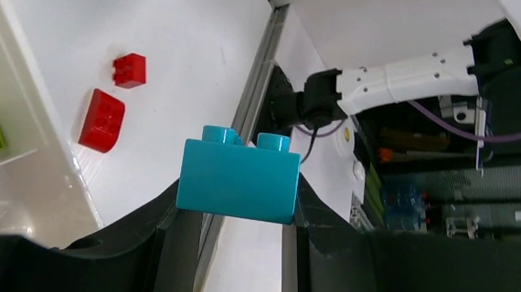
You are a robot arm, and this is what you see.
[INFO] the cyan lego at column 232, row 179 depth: 3.8 inches.
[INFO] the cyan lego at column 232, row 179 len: 1.2 inches.
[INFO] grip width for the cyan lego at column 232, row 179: 0.7 inches.
